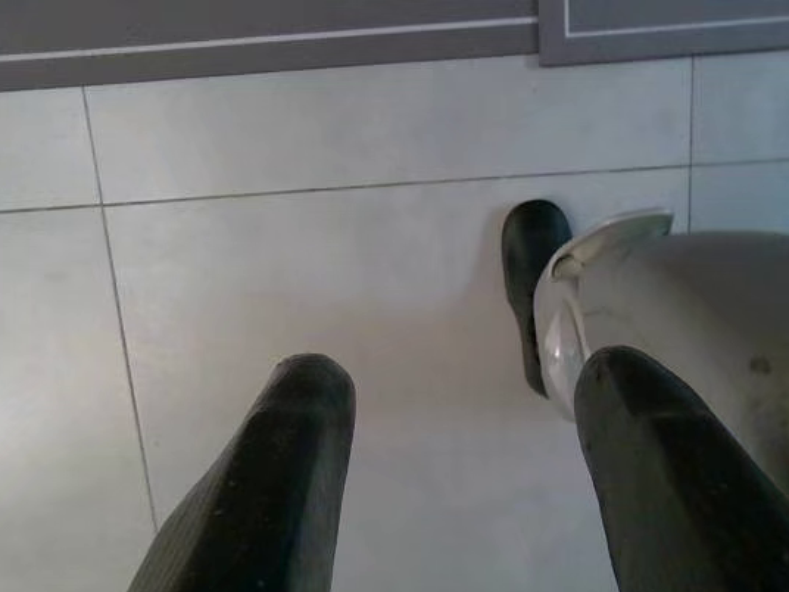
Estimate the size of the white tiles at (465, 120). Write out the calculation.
True size ≈ 56.8 cm
Edges: (96, 145), (688, 105)
Size in pixels = sqrt((688 - 96)^2 + (145 - 105)^2) = 593 px
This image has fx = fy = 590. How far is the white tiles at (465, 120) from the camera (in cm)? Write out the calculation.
Depth = focal length * true size / size in pixels = 590 * 56.8 / 593 = 56.5 cm
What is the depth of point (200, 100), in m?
0.556
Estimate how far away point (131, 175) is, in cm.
57.4
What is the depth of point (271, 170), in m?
0.568
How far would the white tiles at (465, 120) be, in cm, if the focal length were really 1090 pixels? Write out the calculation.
Depth = focal length * true size / size in pixels = 1090 * 56.8 / 593 = 104.4 cm
